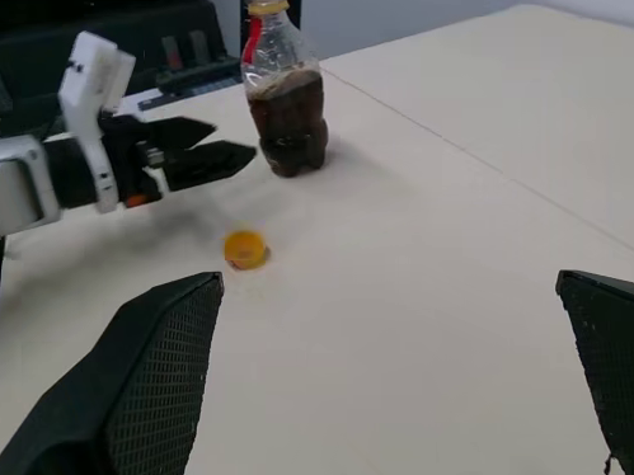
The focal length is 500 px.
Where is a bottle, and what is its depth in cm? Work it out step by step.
Location: (283, 81)
Opposite edges: (246, 88), (319, 71)
Span in pixels = sqrt((319 - 246)**2 + (88 - 71)**2) = 75 px
Actual span ~ 6.1 cm
Distance = focal length * actual span / span in pixels = 500 * 6.1 / 75 = 40.7 cm
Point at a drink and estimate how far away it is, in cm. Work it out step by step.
Location: (289, 107)
Opposite edges: (281, 76), (304, 166)
Span in pixels = sqrt((304 - 281)**2 + (166 - 76)**2) = 93 px
Actual span ~ 7.9 cm
Distance = focal length * actual span / span in pixels = 500 * 7.9 / 93 = 42.5 cm
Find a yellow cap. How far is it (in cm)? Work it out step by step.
Location: (247, 252)
Opposite edges: (224, 250), (267, 250)
Span in pixels = 267 - 224 = 43 px
Actual span ~ 3.0 cm
Distance = focal length * actual span / span in pixels = 500 * 3.0 / 43 = 34.9 cm
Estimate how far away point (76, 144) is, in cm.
32.7
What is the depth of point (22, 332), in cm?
32.6
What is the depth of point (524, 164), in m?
0.41
